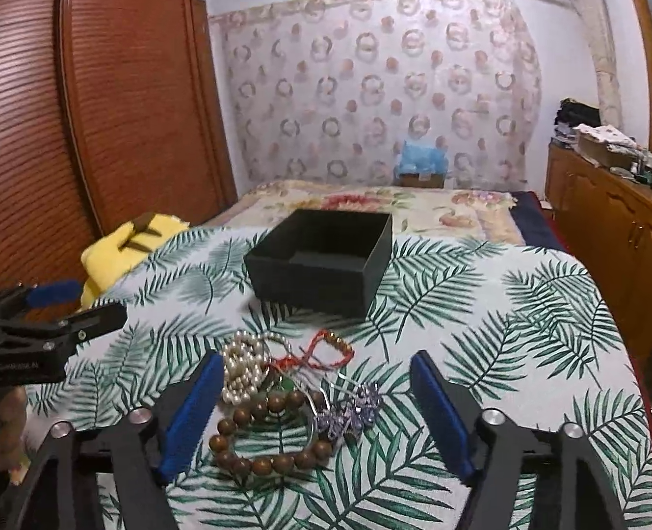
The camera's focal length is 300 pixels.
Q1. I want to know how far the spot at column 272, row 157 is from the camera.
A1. Depth: 2.30 m.

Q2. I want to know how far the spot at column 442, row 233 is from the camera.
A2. Depth: 1.05 m.

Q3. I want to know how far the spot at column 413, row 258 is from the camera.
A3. Depth: 0.37 m.

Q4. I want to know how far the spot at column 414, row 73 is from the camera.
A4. Depth: 1.71 m.

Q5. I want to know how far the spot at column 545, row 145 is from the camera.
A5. Depth: 1.65 m.

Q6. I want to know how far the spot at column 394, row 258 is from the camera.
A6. Depth: 0.38 m.

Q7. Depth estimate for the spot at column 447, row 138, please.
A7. Estimated at 1.89 m.

